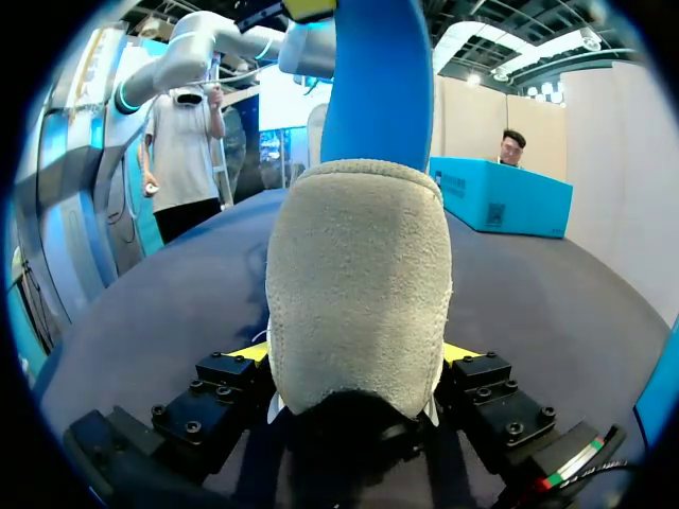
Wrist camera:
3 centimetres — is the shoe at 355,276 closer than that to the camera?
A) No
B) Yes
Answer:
A) No
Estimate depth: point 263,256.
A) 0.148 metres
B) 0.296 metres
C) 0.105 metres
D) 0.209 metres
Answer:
B) 0.296 metres
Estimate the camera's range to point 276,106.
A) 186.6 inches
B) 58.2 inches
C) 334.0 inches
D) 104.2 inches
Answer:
B) 58.2 inches
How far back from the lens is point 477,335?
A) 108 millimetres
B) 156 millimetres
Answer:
B) 156 millimetres
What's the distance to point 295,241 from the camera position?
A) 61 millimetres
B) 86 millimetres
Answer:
A) 61 millimetres
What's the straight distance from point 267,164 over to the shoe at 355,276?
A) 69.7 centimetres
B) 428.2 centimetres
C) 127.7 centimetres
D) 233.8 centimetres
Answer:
D) 233.8 centimetres
